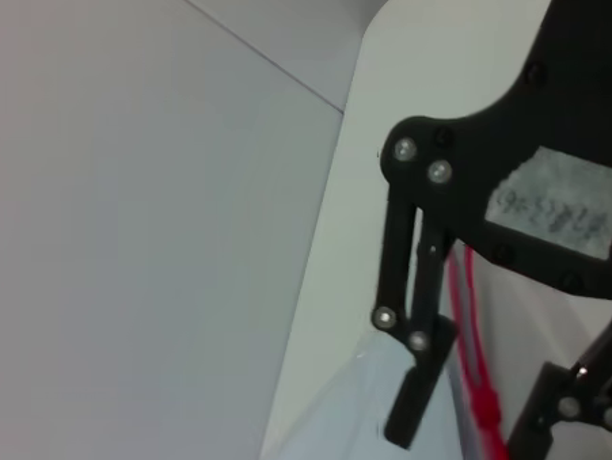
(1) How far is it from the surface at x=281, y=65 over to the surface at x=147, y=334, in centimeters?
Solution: 26 centimeters.
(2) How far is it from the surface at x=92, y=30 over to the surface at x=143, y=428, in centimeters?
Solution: 26 centimeters.
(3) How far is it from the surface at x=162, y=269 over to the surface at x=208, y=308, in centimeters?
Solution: 4 centimeters.
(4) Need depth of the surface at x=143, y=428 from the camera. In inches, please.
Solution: 18 inches.
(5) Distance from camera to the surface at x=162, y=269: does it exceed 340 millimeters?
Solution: Yes.
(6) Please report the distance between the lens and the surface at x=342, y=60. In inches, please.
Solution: 27 inches.
